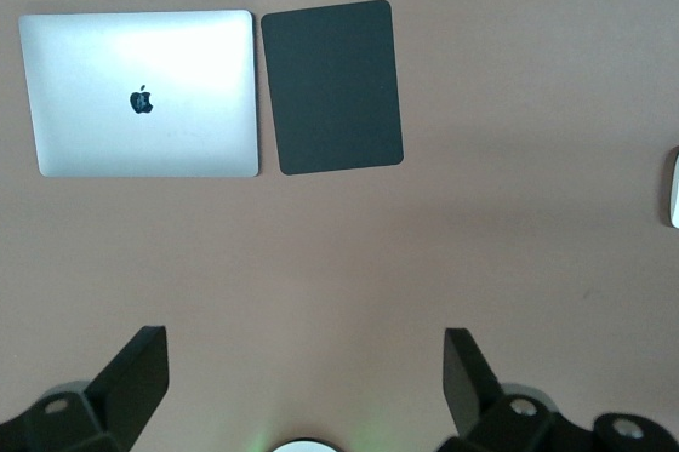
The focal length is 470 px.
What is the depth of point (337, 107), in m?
0.605
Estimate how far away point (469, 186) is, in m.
0.620
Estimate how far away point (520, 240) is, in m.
0.632
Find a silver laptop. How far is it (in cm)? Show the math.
Position in the image: (146, 93)
Edge pixels: (30, 98), (255, 93)
Size in pixels = sqrt((255 - 30)^2 + (98 - 93)^2) = 225 px
Real size: about 30.1 cm
Depth = focal length * real size / size in pixels = 470 * 30.1 / 225 = 62.9 cm
